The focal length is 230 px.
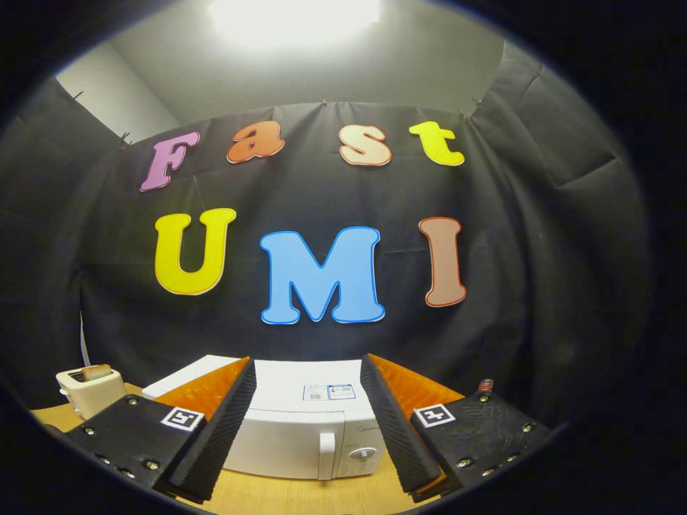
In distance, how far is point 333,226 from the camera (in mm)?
632

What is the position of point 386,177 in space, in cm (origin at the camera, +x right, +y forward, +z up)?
(14.2, 69.1, 28.5)

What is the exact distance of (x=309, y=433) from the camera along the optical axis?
23.0cm

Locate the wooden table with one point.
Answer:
[288,495]

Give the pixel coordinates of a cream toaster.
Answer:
(90,390)

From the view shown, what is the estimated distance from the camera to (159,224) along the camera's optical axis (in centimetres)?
59.1

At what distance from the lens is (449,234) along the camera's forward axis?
653 millimetres

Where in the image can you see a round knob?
(364, 453)

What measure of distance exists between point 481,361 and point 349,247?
60.1 cm

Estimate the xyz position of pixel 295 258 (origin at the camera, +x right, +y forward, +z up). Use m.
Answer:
(-0.123, 0.601, -0.003)

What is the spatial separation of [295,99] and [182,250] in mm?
1880

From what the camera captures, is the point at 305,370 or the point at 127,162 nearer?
the point at 305,370

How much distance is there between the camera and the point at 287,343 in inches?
21.94

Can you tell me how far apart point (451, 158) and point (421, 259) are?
491mm

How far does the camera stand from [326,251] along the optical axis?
612 mm

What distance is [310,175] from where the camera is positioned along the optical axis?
67.3 centimetres

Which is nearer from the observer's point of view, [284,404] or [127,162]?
[284,404]

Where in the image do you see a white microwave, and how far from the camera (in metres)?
(302, 429), 0.230 metres

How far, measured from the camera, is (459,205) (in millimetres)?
685

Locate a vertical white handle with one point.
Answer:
[328,455]

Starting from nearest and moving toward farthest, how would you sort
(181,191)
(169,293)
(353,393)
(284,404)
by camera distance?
(284,404) < (353,393) < (169,293) < (181,191)

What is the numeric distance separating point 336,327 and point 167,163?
3.028 ft
